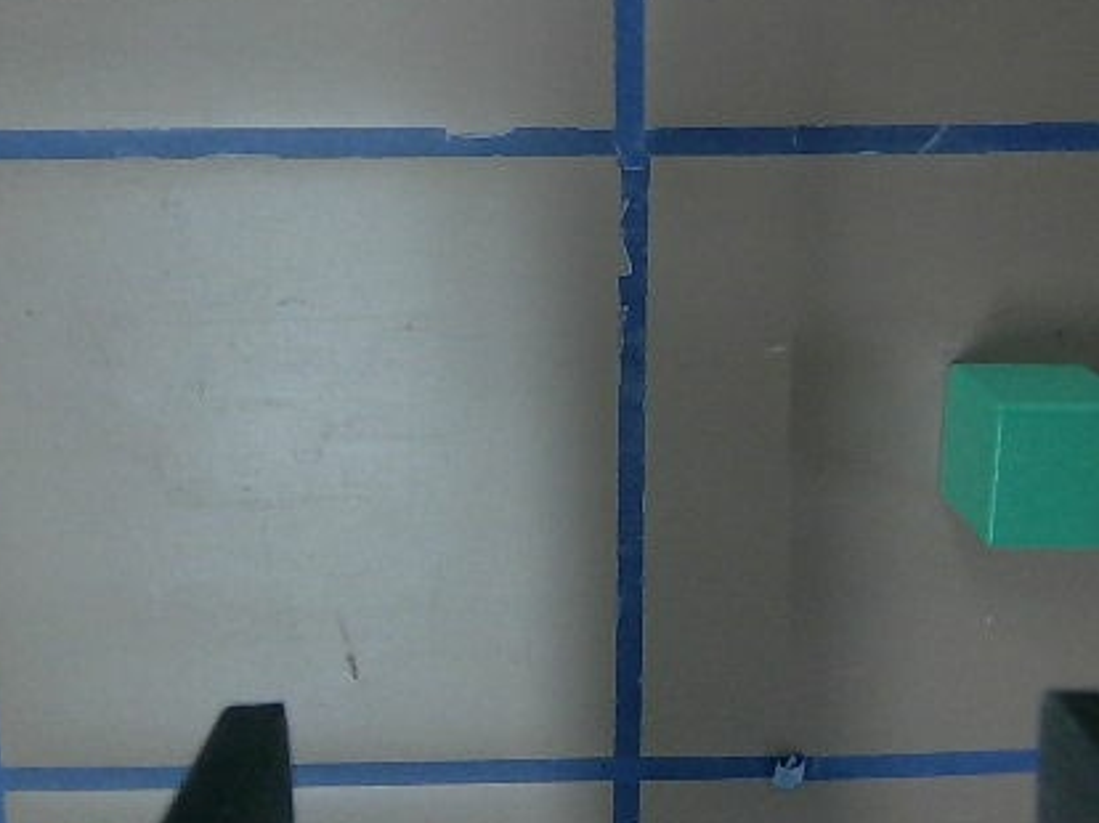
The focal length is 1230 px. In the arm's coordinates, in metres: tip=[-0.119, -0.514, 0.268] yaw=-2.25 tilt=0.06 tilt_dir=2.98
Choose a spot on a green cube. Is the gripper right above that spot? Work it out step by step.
Green cube: at (1041, 449)
Going straight down, the gripper lands at: (576, 318)
Gap right in the picture ≈ 0.145 m
Gap up in the picture ≈ -0.037 m
Picture right, in the arm's axes = (cos(yaw), sin(yaw)) = (cos(-2.25), sin(-2.25)) = (-0.628, -0.778)
Picture up, in the arm's axes = (-sin(yaw), cos(yaw)) = (0.778, -0.628)
Move = gap right × picture right + gap up × picture up = 0.145 × (-0.628, -0.778) + (-0.037) × (0.778, -0.628) = (-0.120, -0.090) m
Target = tip + move = (-0.119, -0.514) + (-0.120, -0.090) = (-0.239, -0.604) m
Distance to move = √((-0.120)² + (-0.090)²) = 0.150 m
Lined up (within 0.02 m)? 0.150 ≥ 0.02, so no
